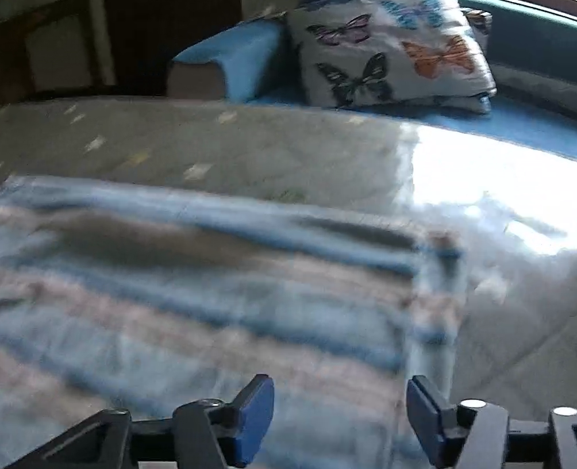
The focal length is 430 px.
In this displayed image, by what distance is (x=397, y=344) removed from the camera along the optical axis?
0.684 feet

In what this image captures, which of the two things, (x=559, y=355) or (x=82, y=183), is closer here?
(x=559, y=355)

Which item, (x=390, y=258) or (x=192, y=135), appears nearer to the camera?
(x=390, y=258)

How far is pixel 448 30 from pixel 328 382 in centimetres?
139.5

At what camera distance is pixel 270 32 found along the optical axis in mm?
1377

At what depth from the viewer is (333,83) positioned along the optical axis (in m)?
1.29

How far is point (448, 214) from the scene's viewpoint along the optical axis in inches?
11.89

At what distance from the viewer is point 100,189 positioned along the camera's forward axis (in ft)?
1.16

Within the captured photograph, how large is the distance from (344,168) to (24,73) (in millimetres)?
3005

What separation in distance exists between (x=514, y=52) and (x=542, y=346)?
1.58 meters

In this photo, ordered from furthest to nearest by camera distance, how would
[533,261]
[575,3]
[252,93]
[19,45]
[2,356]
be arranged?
[19,45], [575,3], [252,93], [533,261], [2,356]

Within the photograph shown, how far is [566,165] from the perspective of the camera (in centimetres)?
36.5

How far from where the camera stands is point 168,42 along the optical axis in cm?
220.4

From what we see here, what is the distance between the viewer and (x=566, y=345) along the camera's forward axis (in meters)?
0.20

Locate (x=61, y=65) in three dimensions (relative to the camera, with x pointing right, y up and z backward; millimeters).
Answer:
(-1472, 1106, -2329)

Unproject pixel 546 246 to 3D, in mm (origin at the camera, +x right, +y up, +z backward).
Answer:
(185, -5, -270)

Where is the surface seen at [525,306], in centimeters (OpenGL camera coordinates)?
(14.3, -4.1, -22.8)

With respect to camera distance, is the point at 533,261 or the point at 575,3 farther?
the point at 575,3

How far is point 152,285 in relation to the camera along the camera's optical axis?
257 mm

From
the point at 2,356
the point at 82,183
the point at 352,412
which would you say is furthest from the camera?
the point at 82,183

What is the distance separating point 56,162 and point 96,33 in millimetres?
2218

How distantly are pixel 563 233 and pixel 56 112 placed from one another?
638 mm

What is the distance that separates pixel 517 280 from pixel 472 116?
3.882ft
